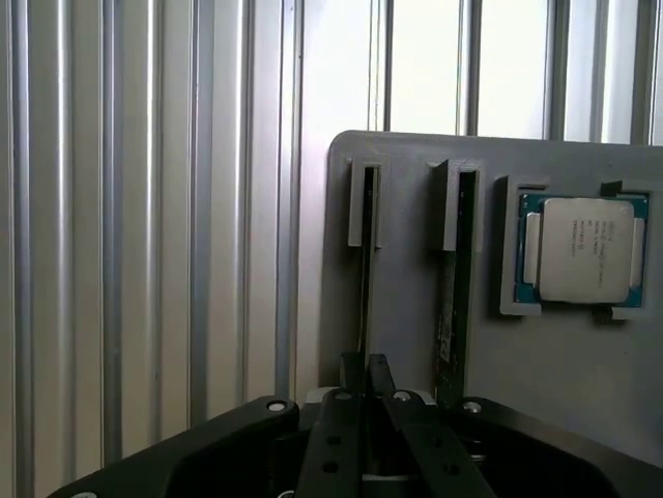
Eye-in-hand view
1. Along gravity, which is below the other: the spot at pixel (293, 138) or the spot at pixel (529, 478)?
The spot at pixel (293, 138).
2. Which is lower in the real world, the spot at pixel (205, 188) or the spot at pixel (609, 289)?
The spot at pixel (205, 188).
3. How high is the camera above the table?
~7.3 inches.
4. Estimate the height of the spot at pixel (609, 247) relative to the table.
~0.8 inches.
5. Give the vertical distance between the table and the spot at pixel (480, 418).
~3.5 inches.
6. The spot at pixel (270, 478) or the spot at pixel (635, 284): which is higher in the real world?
The spot at pixel (270, 478).
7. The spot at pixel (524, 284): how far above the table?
~0.7 inches.
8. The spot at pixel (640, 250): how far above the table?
~0.8 inches.
